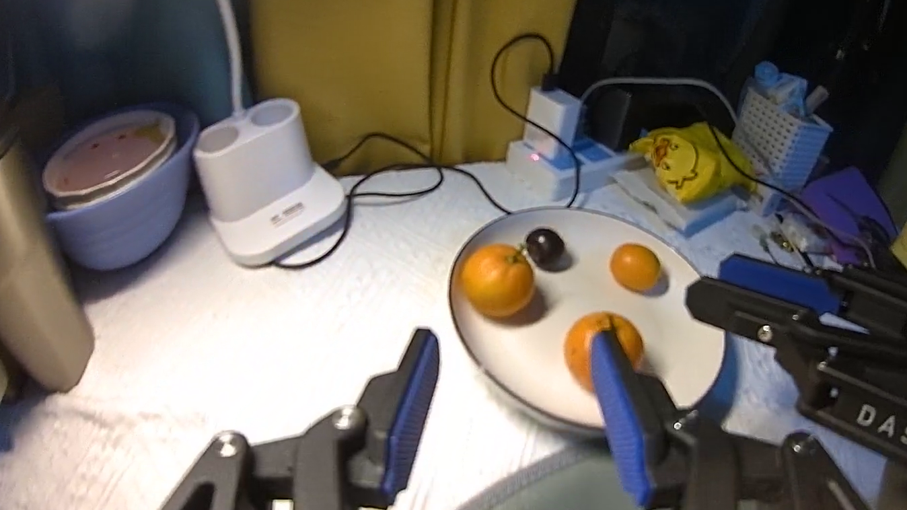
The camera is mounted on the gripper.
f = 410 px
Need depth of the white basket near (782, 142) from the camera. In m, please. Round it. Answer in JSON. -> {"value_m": 0.40}
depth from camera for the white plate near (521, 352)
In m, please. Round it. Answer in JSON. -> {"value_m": 0.23}
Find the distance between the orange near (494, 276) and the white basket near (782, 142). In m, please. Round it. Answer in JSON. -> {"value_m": 0.39}
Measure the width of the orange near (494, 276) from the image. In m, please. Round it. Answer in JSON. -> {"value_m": 0.04}
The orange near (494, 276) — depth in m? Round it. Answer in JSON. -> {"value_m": 0.23}
